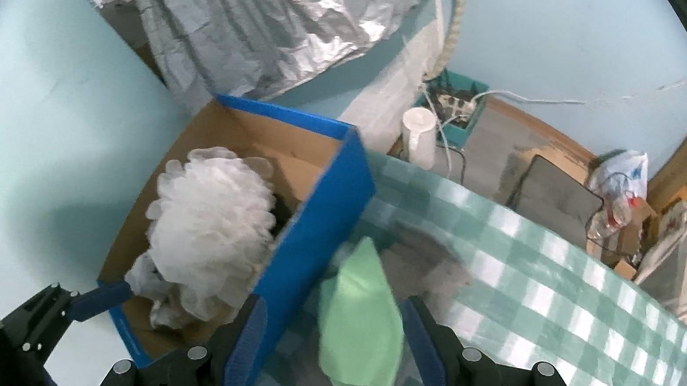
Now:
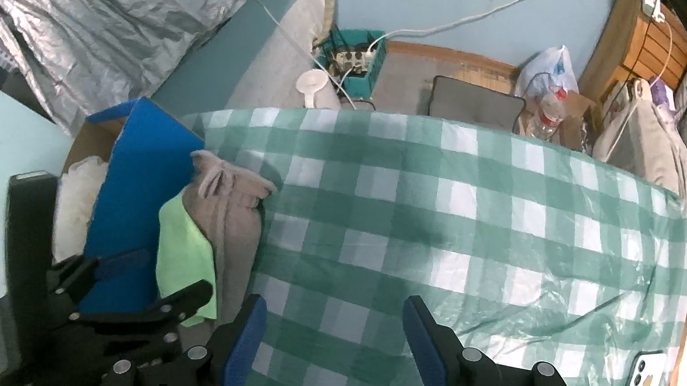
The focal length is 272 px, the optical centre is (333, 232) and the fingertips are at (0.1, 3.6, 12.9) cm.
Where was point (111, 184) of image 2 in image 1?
[308, 215]
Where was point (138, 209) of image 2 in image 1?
[312, 250]
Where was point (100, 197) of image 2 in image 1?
[295, 228]
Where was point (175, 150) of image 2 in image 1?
[358, 190]
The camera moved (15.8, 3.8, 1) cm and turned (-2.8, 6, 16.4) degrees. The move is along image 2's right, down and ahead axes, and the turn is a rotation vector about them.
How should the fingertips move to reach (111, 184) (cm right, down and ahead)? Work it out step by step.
Same point in image 1: (308, 215)
Lens distortion: too large to triangulate
Depth by eye ≈ 18.7 cm
Right of the camera ≈ -20.6 cm
Down from the camera ≈ -4.4 cm
From the fingertips = (right, down, depth) - fingertips = (-20.6, -4.4, 18.7) - (0.1, 3.6, 12.9) = (-20.7, -8.0, 5.8) cm
Between the fingers? no
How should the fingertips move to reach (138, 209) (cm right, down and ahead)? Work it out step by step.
Same point in image 1: (312, 250)
Lens distortion: too large to triangulate
Depth by eye ≈ 22.5 cm
Right of the camera ≈ -19.9 cm
Down from the camera ≈ -2.4 cm
From the fingertips = (right, down, depth) - fingertips = (-19.9, -2.4, 22.5) - (0.1, 3.6, 12.9) = (-20.0, -6.0, 9.6) cm
Between the fingers? no
